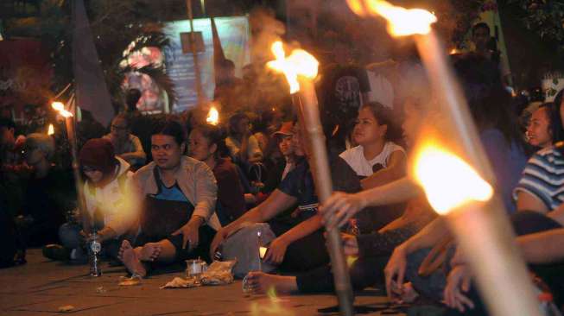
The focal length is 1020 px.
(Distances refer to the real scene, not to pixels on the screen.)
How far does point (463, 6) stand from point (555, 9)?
4.18ft

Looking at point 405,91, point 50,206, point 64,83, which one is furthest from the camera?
point 64,83

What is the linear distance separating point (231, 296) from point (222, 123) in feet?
20.1

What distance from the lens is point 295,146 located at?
769 cm

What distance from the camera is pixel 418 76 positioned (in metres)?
5.88

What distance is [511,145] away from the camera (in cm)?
490

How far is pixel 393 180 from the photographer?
22.2 feet

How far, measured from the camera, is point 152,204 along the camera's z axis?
926cm

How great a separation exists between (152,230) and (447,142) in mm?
5199

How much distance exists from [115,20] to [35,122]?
789cm

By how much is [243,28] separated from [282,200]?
20.8m

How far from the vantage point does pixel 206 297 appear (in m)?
7.38

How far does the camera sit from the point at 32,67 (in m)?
25.6

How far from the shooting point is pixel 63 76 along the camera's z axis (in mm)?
26266

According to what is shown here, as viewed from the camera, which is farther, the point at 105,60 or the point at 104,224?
the point at 105,60

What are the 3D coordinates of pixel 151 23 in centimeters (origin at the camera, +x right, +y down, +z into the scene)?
(-368, -379, 2872)

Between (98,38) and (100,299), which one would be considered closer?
(100,299)

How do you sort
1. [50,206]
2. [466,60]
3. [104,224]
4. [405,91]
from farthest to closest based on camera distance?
[50,206], [104,224], [405,91], [466,60]

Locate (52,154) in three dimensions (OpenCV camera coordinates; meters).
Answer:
(-3.03, -0.05, 13.42)

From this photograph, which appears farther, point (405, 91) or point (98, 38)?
point (98, 38)

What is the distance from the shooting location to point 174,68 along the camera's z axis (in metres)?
29.8

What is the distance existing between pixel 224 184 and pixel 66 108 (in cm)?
284

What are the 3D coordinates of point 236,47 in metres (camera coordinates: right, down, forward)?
(-1.27, -3.07, 28.09)
